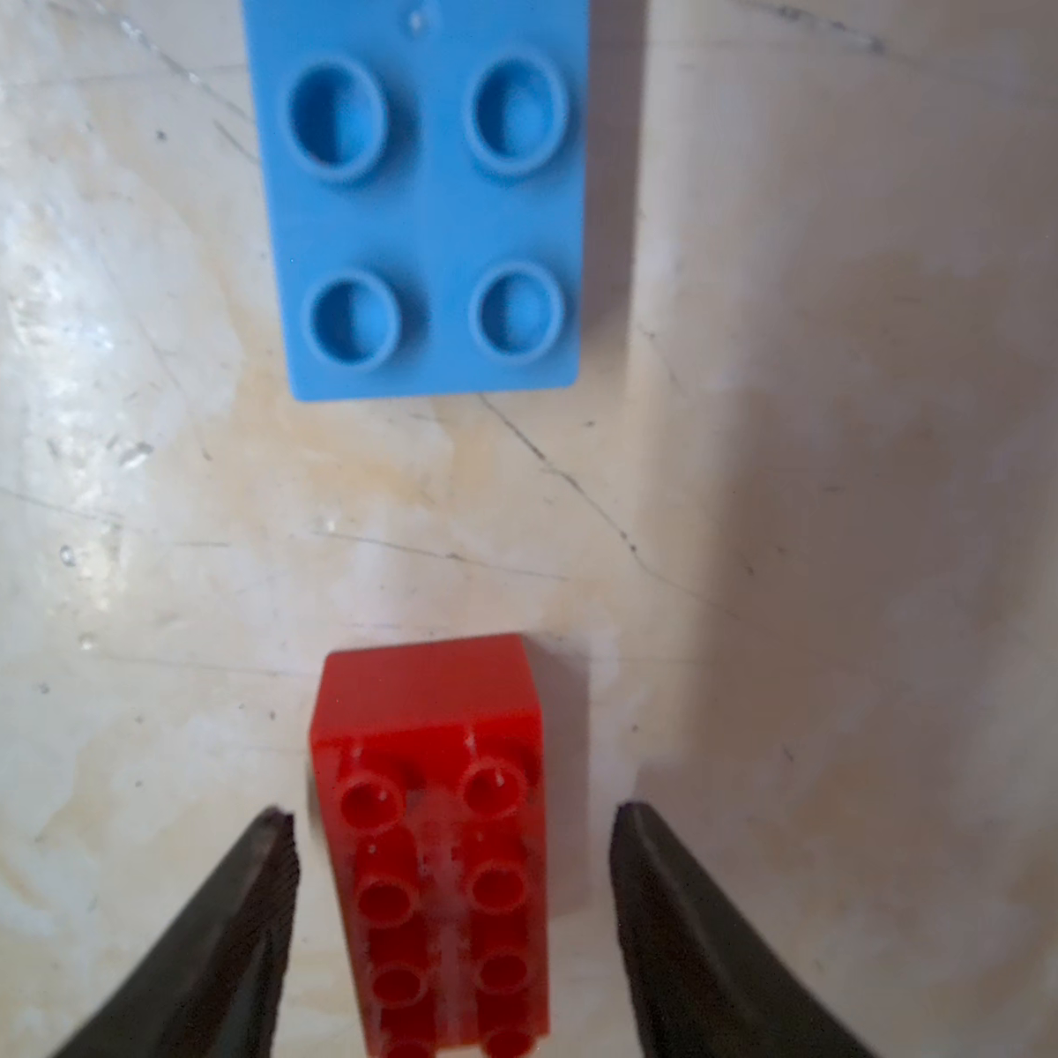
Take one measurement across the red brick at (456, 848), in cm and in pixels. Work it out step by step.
Actual span: about 3.1 cm
Edges: (329, 853), (545, 845)
Apparent span = sqrt((545 - 329)^2 + (853 - 845)^2) = 216 px
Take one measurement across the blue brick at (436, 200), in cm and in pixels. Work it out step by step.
Actual span: about 3.4 cm
Edges: (266, 200), (584, 200)
Apparent span = 584 - 266 = 318 px
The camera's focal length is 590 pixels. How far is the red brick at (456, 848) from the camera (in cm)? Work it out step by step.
Distance from the camera = focal length * actual span / apparent span = 590 * 3.1 / 216 = 8.5 cm
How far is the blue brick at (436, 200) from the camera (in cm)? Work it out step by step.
Distance from the camera = focal length * actual span / apparent span = 590 * 3.4 / 318 = 6.3 cm
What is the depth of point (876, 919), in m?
0.131
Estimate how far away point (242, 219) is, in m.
0.079
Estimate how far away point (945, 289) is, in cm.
8.8
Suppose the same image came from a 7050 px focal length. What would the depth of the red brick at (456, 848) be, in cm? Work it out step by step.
Distance from the camera = focal length * actual span / apparent span = 7050 * 3.1 / 216 = 101.2 cm
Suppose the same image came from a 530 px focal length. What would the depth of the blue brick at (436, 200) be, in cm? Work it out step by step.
Distance from the camera = focal length * actual span / apparent span = 530 * 3.4 / 318 = 5.7 cm
